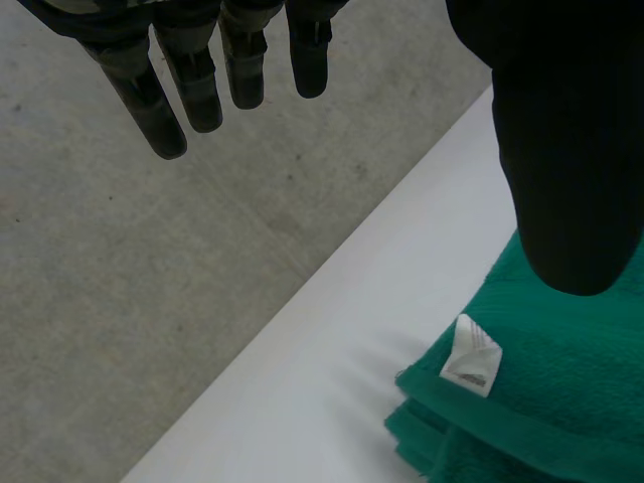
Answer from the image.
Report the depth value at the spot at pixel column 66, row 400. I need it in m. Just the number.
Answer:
0.576
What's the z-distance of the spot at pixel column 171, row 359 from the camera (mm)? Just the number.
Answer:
626
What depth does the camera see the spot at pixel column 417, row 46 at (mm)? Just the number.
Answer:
792
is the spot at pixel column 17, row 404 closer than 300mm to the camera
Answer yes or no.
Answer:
No
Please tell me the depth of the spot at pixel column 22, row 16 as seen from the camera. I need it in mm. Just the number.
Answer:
560
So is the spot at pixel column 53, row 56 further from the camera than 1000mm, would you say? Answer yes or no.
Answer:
No
